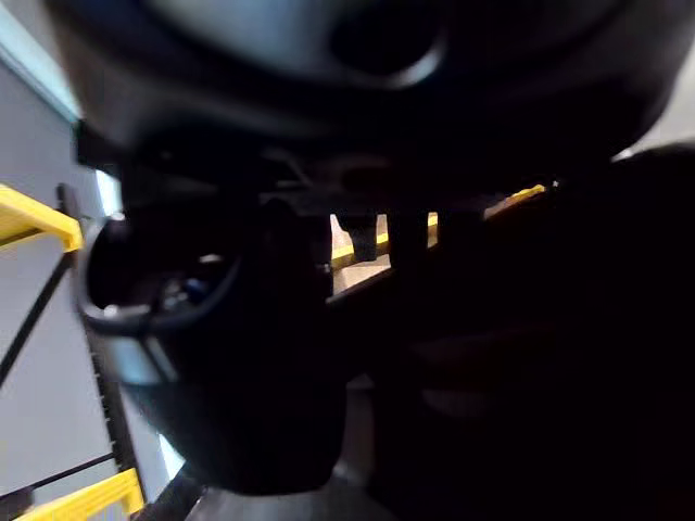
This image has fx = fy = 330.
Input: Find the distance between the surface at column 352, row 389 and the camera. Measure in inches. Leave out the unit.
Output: 3.7
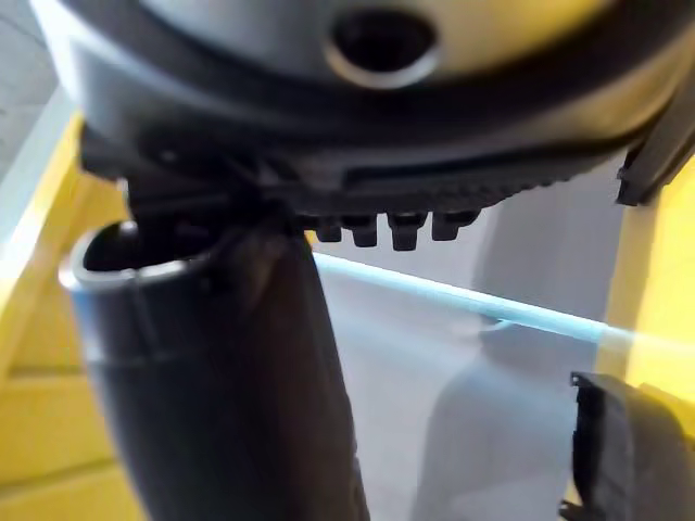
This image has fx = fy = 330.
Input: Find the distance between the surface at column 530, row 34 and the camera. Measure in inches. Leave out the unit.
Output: 2.5
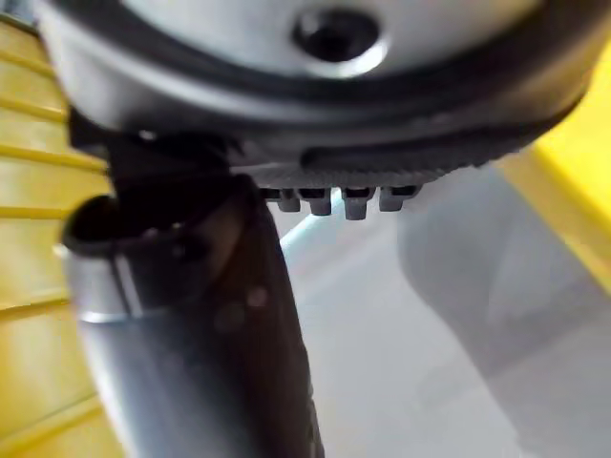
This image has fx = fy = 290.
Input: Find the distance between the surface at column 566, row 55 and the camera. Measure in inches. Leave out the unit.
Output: 2.0
